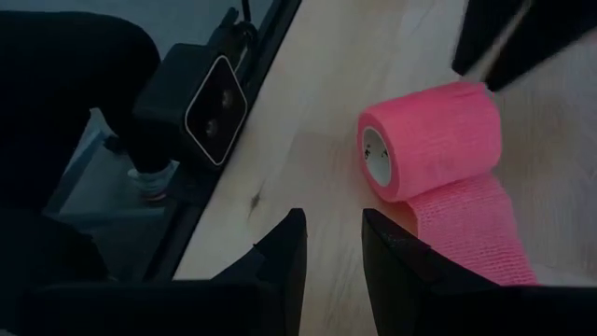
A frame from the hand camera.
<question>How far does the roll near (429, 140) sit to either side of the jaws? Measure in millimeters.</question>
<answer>The arm's lateral step to align the jaws with the roll near (429, 140) is 41 millimeters to the right.</answer>
